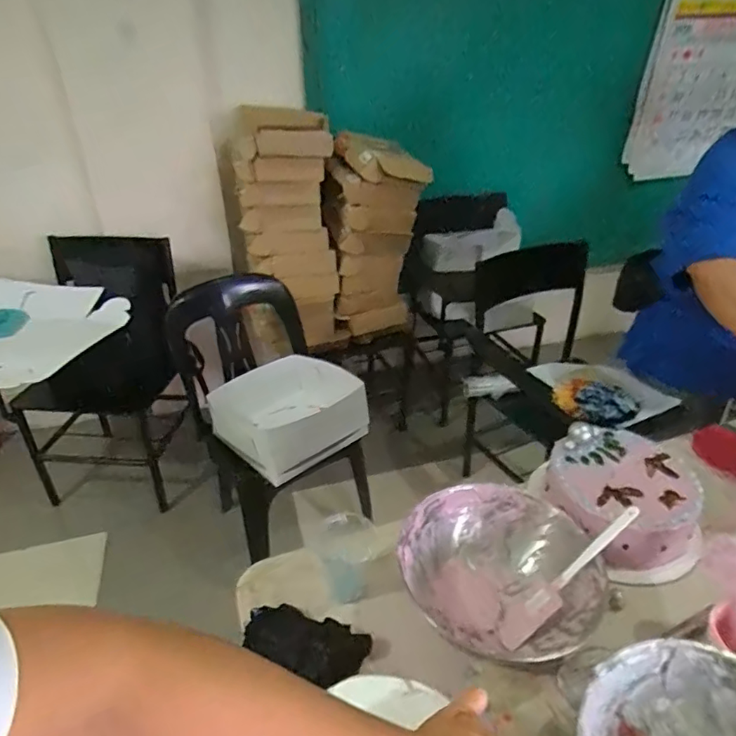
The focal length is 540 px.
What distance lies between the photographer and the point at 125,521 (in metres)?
1.816

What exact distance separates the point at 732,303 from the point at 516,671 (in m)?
0.681

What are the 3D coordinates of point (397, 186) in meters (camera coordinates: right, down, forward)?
(0.085, -0.528, 1.562)

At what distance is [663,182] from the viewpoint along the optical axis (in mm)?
2347

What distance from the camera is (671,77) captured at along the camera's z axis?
2.084 meters

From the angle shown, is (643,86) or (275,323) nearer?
(275,323)

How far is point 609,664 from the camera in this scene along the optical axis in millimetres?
536

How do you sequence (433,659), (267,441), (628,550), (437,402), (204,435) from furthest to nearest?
1. (437,402)
2. (204,435)
3. (267,441)
4. (628,550)
5. (433,659)

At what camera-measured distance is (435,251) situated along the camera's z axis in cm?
185.1

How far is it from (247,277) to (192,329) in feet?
0.788

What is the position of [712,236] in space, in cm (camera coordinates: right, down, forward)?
(68.1, -26.0, 106.0)

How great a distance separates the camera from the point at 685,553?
74.0cm

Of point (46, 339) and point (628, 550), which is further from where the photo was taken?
point (46, 339)

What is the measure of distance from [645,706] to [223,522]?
1.458 meters

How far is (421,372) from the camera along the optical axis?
219.1cm

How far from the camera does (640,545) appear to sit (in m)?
0.705

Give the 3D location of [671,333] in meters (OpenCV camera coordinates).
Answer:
(0.663, -0.076, 1.174)

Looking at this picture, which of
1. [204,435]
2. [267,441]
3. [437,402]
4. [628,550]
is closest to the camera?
[628,550]

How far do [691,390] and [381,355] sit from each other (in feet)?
3.818

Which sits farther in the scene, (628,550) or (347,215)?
(347,215)

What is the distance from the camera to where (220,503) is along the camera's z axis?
1.797 m

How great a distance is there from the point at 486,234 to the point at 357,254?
24.53 inches

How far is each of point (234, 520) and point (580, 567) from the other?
53.52 inches
